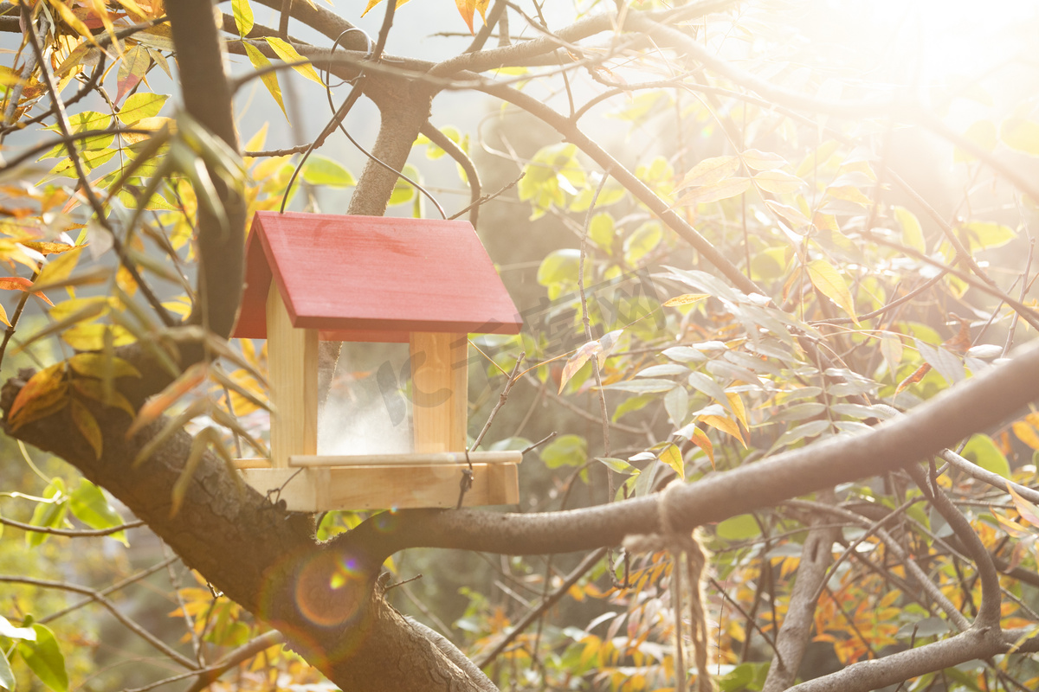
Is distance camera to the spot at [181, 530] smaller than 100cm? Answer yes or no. yes
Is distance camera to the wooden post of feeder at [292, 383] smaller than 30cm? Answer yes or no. no
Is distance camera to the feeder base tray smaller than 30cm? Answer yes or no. no
